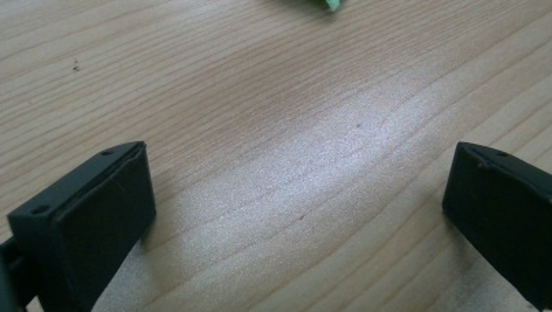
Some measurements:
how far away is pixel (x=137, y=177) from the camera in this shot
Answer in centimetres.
Approx. 7.6 centimetres.
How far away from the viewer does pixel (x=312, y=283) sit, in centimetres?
Approx. 8.7 centimetres.
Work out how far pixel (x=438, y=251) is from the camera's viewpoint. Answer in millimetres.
Approx. 91 millimetres.
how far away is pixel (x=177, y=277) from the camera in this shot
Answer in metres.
Approx. 0.088 metres.
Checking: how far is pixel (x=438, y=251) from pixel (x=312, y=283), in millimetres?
Approx. 41 millimetres.
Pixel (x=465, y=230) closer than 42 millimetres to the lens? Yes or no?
No.
